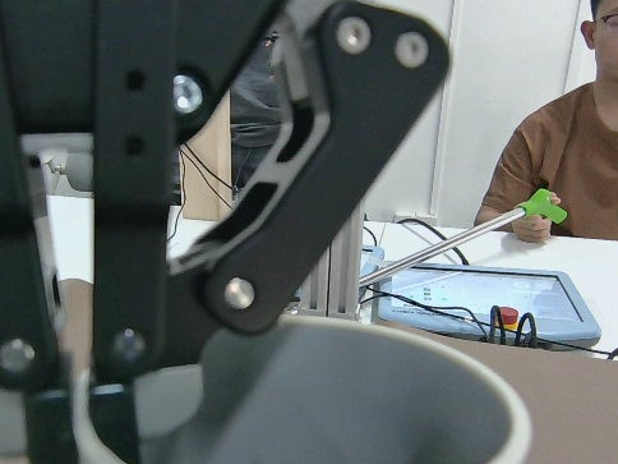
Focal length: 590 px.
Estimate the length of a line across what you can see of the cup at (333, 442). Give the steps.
Actual span ≈ 7.3 cm
Edge pixels: (78, 442), (529, 442)
Span in the image = 529 - 78 = 451 px
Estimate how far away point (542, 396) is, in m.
0.555
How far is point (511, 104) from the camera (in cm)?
226.6
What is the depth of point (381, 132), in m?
0.097
